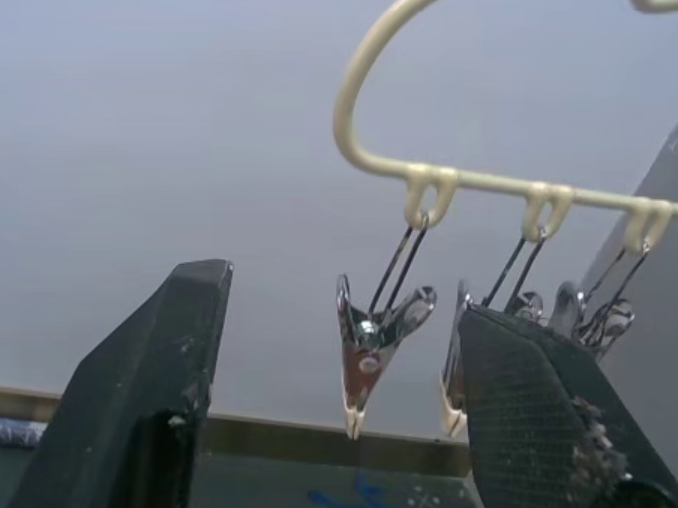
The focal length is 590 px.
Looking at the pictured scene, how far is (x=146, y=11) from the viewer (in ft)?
2.088

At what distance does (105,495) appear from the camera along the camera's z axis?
7.5cm

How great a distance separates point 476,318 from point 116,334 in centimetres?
5.9

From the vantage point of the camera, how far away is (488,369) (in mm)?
95

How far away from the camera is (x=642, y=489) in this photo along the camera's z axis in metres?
0.064

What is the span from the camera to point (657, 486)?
64mm

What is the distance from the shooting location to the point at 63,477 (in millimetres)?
75

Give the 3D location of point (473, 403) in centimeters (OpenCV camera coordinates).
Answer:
(2.2, 2.5, 9.9)

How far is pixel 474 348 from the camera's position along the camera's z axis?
0.102 m

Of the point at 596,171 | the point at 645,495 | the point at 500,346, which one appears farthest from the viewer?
the point at 596,171

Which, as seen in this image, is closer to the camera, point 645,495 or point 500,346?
point 645,495

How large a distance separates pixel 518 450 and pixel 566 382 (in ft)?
0.041

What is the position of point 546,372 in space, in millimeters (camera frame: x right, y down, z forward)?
(27, 16, 79)

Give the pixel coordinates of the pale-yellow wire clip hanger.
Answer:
(534,186)

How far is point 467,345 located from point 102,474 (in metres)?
0.063

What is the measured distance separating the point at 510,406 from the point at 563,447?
0.045 feet

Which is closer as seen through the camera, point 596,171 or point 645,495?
point 645,495

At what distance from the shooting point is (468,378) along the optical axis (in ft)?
0.334
